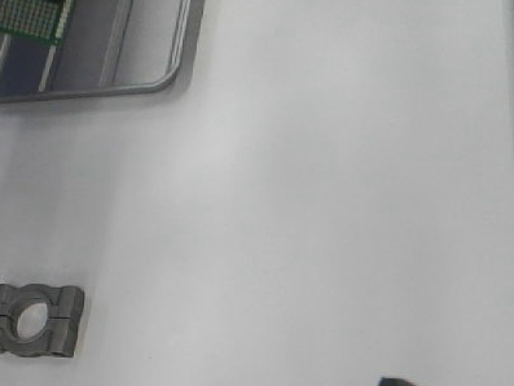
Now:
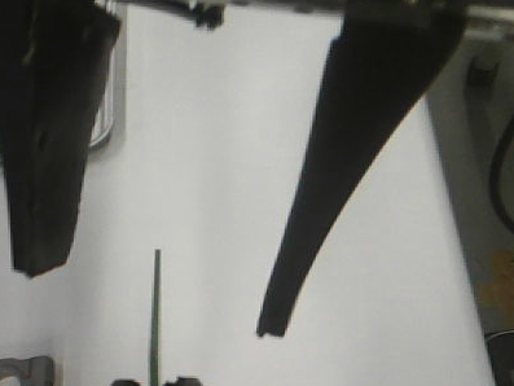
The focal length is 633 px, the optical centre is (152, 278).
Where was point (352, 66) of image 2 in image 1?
moved
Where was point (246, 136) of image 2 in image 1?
[315, 91]
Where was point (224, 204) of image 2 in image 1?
[280, 158]
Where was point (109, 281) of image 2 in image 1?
[150, 223]
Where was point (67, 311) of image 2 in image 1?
[106, 247]
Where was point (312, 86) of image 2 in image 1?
[395, 44]
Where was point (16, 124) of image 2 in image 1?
moved
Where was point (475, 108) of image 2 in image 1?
out of view
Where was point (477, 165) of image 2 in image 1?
out of view
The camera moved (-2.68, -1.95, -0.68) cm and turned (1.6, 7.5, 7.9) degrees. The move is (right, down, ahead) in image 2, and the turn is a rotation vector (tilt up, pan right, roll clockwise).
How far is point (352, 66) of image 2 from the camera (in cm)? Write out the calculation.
Same point in image 1: it moved, so can't triangulate
Depth ≈ 12.4 cm
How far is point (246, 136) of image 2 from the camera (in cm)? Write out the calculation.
Same point in image 1: (315, 91)
Lens distortion: small
Corrected for the turn = (315, 91) rotated by (-1.6, -7.5, -7.9) degrees = (203, 100)
Parallax in x = 203 - 246 = -43 px
Pixels from centre = 203 - 152 = 51 px
Depth = (focal length · move right - pixels from centre · move ahead) / parallax = (633 · (-2.68) - 51 · (-0.68)) / (-43) = (-1696.44 - (-34.68)) / (-43) = -1661.76 / (-43) = 38.6 cm
